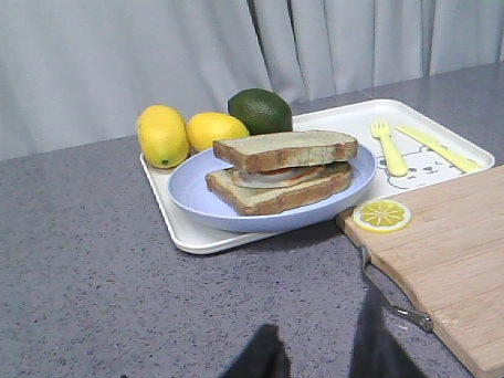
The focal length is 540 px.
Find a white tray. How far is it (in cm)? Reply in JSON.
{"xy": [196, 238], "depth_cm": 54.2}
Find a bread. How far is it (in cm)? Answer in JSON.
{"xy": [250, 201], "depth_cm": 53.0}
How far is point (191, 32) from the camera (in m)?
0.754
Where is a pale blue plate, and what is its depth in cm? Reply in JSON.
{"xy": [188, 190], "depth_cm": 58.9}
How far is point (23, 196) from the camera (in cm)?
64.1
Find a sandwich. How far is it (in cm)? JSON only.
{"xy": [284, 171], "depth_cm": 55.3}
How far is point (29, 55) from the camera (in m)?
0.680
